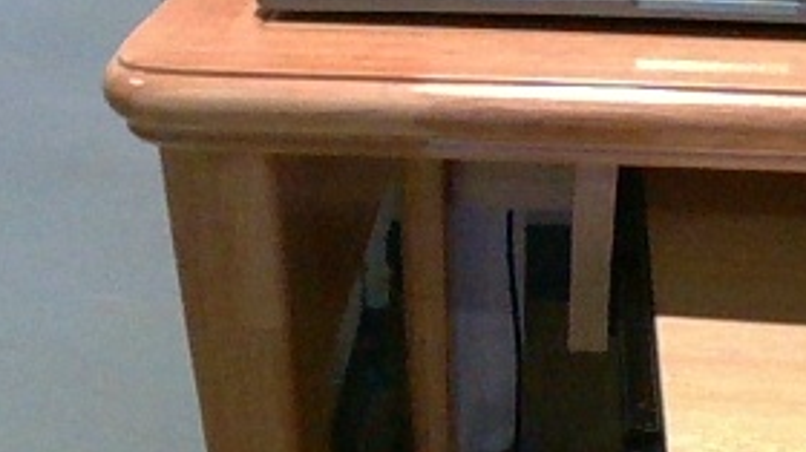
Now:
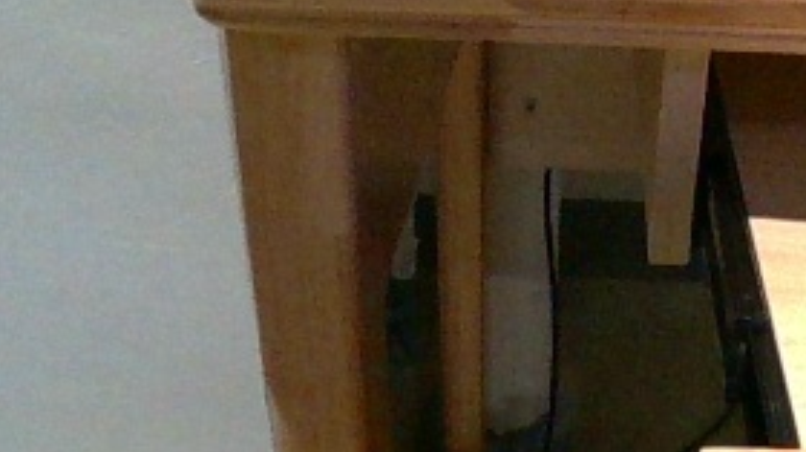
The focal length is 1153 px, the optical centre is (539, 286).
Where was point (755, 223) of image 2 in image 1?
[662, 323]
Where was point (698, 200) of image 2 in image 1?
[612, 294]
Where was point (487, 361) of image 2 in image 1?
[455, 394]
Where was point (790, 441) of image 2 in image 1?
out of view
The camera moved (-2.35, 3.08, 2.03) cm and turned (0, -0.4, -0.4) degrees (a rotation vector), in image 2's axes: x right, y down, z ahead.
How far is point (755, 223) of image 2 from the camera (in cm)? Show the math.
In image 1: (662, 323)
Lens distortion: small
With the camera's turn undone = (662, 323) rotated by (0, 0.4, 0.4) degrees = (670, 324)
Parallax in y = 324 − 223 = 101 px
Pixels from centre = 324 − 286 = 38 px
Depth = (focal length × move down − pixels from centre × move ahead) / parallax = (1153 × 3.08 − 38 × 2.03) / 101 = (3551.24 − 77.14) / 101 = 3474.1 / 101 = 34.4 cm
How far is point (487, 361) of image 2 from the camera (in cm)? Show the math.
In image 1: (455, 394)
Lens distortion: small
With the camera's turn undone = (455, 394) rotated by (0, 0.4, 0.4) degrees = (462, 393)
Parallax in y = 393 − 361 = 32 px
Pixels from centre = 393 − 286 = 107 px
Depth = (focal length × move down − pixels from centre × move ahead) / parallax = (1153 × 3.08 − 107 × 2.03) / 32 = (3551.24 − 217.21) / 32 = 3334.03 / 32 = 104.2 cm
